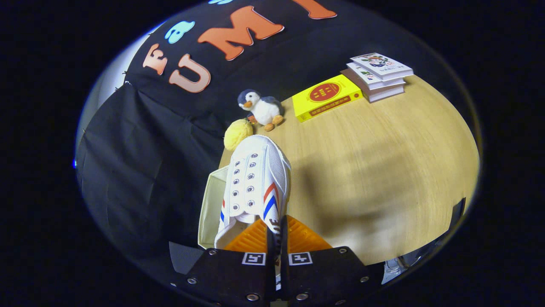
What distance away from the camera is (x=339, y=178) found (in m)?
0.319

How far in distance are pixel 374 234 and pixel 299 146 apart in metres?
0.371

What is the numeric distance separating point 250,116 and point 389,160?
0.576 metres

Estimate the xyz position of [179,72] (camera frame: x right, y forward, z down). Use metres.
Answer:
(-0.625, 0.548, -0.634)

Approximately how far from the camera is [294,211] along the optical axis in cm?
35.3

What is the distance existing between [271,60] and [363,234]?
2.721 feet

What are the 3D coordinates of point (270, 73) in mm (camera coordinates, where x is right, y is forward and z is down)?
(-32, 601, -508)

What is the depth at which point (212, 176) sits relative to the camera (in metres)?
0.401

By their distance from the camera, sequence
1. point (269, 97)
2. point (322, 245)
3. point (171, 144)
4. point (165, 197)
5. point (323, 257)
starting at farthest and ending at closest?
point (171, 144) > point (165, 197) > point (269, 97) > point (322, 245) > point (323, 257)

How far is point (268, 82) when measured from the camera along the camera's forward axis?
0.655 metres

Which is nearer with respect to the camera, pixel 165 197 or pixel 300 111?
pixel 300 111

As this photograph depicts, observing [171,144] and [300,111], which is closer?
[300,111]

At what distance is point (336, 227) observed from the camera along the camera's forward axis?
0.860 ft

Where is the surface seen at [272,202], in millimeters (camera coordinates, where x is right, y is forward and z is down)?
(-4, 123, 46)

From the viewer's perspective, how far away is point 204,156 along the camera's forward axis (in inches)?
39.79

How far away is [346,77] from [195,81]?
0.844 meters

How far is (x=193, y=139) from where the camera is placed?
37.71 inches

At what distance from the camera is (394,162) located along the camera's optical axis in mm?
241

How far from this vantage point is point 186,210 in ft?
2.865

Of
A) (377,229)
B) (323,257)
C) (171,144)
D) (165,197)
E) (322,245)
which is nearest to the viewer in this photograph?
(323,257)

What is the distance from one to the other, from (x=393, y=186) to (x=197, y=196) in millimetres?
1202

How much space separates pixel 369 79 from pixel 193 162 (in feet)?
4.011
